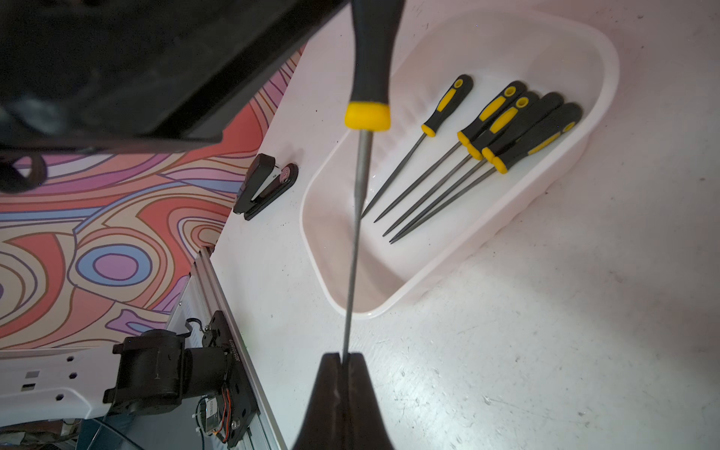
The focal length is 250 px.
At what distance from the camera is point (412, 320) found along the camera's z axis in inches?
9.45

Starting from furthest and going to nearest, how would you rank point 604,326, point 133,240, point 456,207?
point 133,240
point 456,207
point 604,326

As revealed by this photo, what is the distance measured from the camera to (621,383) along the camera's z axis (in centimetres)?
15.0

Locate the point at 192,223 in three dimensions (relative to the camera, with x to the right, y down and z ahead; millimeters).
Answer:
(-349, -2, 563)

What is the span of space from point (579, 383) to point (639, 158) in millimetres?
145

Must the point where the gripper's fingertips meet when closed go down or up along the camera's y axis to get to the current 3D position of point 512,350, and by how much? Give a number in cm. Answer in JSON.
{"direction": "down", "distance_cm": 3.6}

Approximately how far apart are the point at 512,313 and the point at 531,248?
4.9cm

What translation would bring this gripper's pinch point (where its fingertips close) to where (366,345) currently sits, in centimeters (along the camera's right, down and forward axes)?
(1.8, 6.8, 16.9)

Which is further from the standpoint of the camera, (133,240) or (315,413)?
(133,240)

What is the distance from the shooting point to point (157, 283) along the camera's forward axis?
574 mm

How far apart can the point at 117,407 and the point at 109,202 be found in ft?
1.13

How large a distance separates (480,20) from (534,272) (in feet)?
0.64

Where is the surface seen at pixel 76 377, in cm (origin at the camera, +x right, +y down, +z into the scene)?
(-29.3, 15.4, 27.0)

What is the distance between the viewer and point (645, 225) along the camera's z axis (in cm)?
16.0

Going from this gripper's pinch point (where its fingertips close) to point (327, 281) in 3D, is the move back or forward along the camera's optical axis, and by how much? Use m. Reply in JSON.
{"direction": "forward", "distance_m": 0.145}

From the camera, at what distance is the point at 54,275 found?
46.1 cm

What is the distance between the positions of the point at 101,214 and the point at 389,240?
535 millimetres

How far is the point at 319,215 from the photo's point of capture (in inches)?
11.98

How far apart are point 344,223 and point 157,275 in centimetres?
50.1

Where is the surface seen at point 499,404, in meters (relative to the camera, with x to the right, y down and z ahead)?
(0.110, 0.122, 0.183)

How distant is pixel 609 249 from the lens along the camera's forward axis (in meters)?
0.17

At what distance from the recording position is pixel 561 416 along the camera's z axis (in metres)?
0.16

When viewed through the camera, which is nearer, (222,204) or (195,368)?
(195,368)

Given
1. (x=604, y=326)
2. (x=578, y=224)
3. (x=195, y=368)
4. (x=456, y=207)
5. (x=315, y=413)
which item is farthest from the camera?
(x=195, y=368)

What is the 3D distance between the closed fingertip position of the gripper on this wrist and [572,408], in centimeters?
16.6

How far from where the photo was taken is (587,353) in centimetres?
16.2

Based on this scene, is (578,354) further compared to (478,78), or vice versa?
(478,78)
